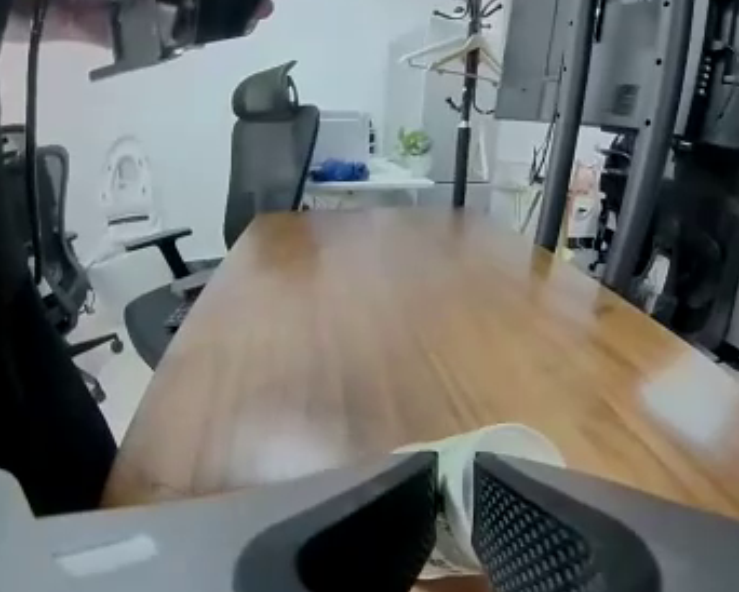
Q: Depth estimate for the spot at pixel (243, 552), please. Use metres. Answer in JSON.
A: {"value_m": 0.06}
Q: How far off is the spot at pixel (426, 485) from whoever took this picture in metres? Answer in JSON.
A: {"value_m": 0.10}
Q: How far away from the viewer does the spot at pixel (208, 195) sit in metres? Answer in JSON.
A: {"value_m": 2.09}
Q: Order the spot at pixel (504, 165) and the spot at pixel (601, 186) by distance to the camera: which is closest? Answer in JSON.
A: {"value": "spot at pixel (601, 186)"}
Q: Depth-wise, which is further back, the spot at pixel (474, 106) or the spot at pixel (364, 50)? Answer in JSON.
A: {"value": "spot at pixel (364, 50)"}
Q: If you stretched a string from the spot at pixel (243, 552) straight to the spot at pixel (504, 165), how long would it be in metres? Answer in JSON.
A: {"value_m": 2.25}
